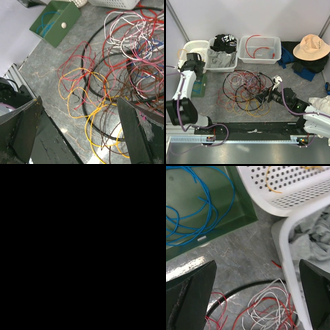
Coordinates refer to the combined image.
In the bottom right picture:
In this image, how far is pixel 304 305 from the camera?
28.9 cm

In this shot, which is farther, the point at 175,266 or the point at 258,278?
the point at 258,278

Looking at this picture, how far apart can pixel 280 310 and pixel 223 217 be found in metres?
0.297

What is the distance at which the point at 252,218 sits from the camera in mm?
242

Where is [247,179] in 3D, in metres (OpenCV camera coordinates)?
(-0.001, -0.087, 0.183)

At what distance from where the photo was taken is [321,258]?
28.1 cm

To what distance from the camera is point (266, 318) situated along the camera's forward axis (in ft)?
1.269

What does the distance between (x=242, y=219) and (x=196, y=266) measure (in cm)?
12.3

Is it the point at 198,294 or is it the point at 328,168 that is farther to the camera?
the point at 328,168

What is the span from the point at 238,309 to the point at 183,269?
16.2 cm

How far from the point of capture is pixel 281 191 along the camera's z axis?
291 mm

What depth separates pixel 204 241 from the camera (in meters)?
0.224

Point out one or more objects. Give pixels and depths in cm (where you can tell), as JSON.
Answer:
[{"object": "green bin", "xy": [238, 201], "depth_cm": 26.8}, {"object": "blue wire", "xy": [175, 212]}]

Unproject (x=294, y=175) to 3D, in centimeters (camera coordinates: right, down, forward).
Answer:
(9.8, -15.2, 29.6)

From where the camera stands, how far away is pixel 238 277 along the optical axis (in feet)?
1.060

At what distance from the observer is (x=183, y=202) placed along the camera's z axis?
0.791ft

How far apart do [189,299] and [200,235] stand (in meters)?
0.177

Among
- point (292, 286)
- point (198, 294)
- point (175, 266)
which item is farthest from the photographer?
point (175, 266)
